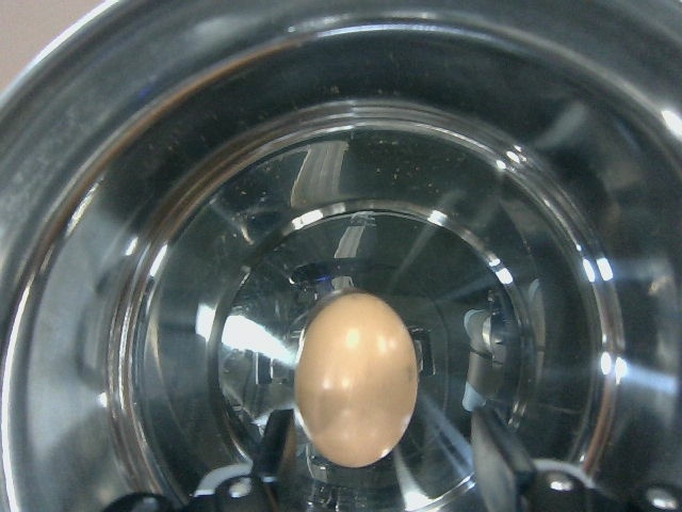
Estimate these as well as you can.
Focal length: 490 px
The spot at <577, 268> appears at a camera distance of 201 millimeters.
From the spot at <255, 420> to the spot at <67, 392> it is 76 millimeters.
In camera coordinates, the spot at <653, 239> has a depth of 172 millimeters.
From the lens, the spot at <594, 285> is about 200 millimeters away.
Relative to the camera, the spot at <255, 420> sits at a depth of 203 millimeters.
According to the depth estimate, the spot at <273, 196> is 194 millimeters from the camera.
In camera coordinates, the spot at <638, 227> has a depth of 174 millimeters.
